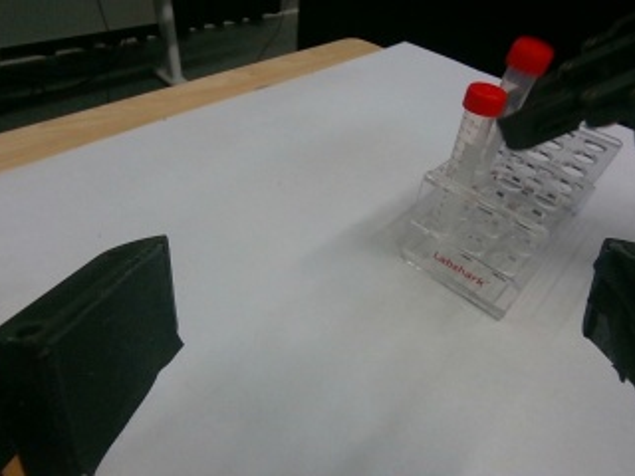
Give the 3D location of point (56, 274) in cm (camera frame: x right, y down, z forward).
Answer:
(-16.1, 2.3, 27.4)

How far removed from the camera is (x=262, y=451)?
204 millimetres

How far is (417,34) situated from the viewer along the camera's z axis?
3.769 ft

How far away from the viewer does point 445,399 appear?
22.9 centimetres

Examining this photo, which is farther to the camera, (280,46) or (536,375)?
(280,46)

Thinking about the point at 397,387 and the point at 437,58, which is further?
the point at 437,58

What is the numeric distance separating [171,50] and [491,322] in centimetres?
175.9

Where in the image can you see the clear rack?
(505, 213)

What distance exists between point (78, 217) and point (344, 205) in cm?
19.4

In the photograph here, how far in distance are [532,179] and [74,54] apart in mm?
2212

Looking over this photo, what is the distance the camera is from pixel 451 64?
584 millimetres

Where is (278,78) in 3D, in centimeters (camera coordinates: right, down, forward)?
(-4.9, -20.5, 55.5)

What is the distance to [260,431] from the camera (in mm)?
211

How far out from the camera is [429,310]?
273 mm

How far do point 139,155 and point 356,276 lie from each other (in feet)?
0.715

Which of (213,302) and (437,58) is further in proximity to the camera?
(437,58)

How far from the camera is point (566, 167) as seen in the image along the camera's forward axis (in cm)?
28.6

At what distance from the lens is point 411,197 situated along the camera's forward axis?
1.180 feet
